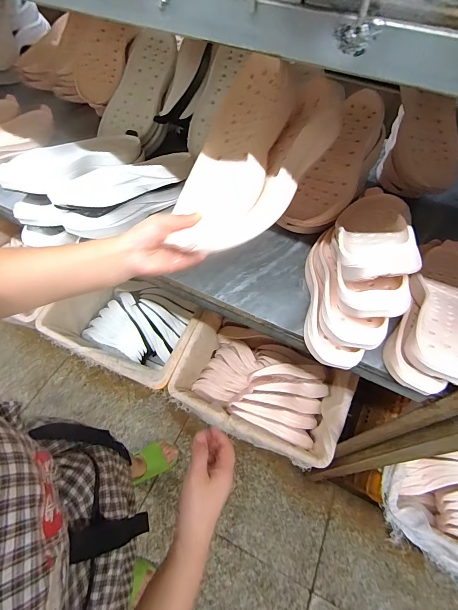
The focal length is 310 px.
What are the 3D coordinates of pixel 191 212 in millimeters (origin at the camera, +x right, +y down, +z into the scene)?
(-47, -117, 385)

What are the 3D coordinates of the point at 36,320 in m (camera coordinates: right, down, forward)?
(-0.596, 0.043, 0.975)

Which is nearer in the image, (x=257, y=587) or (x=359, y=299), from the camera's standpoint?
(x=359, y=299)

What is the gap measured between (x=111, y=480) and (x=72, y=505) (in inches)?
3.74

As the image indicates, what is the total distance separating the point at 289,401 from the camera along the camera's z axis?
0.965 metres

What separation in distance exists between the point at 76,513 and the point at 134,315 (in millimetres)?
792

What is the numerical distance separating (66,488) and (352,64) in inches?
21.55

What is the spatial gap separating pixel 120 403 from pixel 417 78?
139.8 centimetres

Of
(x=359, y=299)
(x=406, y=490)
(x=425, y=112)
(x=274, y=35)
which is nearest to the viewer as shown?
(x=274, y=35)

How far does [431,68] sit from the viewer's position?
173 mm

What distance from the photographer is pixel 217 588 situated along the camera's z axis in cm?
106.1

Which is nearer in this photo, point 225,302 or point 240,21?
point 240,21

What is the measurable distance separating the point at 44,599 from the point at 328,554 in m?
1.194

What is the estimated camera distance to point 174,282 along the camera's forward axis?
1.727ft

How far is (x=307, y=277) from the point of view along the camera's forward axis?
528 mm

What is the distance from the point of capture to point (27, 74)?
2.644 ft

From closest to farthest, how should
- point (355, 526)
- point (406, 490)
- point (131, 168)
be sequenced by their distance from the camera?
point (131, 168), point (406, 490), point (355, 526)

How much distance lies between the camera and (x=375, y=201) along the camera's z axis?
52.5cm

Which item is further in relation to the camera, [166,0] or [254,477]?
[254,477]

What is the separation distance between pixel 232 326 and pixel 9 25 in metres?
1.147

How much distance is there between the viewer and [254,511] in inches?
46.27

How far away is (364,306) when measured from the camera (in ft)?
1.164

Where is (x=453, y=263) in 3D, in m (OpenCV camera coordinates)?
(0.369, -0.071, 0.508)
